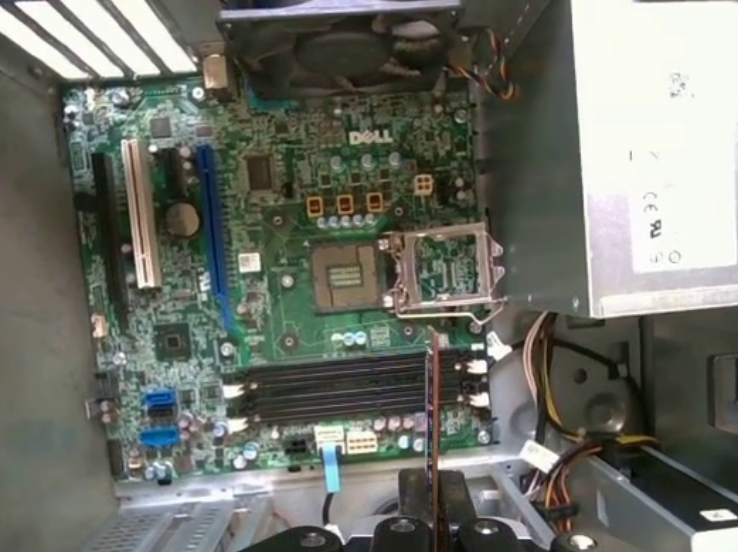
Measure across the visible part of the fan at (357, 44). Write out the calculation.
Actual size: about 9.2 cm
Opposite edges: (228, 44), (452, 44)
Size in the image = 452 - 228 = 224 px
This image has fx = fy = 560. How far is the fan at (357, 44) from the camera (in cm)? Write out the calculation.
Depth = focal length * actual size / size in the image = 560 * 9.2 / 224 = 23.0 cm
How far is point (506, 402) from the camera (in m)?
0.38
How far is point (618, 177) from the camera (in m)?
0.21
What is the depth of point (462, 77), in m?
0.34
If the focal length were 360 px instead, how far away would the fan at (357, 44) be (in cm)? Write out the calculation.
Depth = focal length * actual size / size in the image = 360 * 9.2 / 224 = 14.8 cm
